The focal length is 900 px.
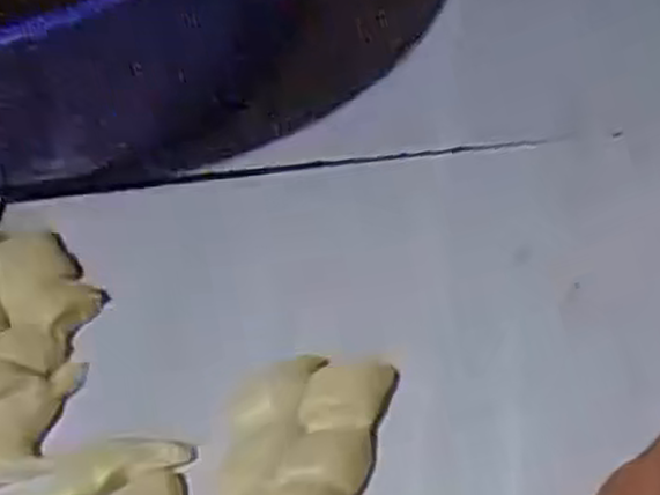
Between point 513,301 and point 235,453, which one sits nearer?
point 235,453

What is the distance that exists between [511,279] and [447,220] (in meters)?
0.064

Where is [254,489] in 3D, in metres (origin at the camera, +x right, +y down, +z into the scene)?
(-0.034, 0.113, 0.434)

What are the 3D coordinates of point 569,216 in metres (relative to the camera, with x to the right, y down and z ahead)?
(0.161, -0.021, 0.590)

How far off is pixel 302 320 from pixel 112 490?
0.617ft

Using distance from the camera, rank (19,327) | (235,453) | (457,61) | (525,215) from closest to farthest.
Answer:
1. (235,453)
2. (19,327)
3. (525,215)
4. (457,61)

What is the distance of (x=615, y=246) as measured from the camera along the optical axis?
597 millimetres

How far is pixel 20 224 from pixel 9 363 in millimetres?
118

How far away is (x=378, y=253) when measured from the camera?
1.976 ft

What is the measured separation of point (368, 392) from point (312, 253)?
0.533 ft

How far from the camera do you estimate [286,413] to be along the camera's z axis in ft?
1.483

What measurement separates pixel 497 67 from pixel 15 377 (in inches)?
17.82

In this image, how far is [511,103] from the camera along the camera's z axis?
0.790 metres

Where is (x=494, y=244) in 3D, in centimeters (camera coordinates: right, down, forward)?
(11.1, -0.2, 60.0)

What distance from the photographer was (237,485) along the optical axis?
439mm

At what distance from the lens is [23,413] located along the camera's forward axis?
50.2 cm

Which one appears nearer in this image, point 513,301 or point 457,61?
point 513,301

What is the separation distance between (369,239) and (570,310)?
0.153 m

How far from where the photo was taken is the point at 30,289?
1.796 feet

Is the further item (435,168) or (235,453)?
(435,168)

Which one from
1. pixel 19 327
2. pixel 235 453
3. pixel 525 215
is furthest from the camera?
pixel 525 215

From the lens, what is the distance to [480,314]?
0.621 m

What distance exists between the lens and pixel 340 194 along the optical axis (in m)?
0.585
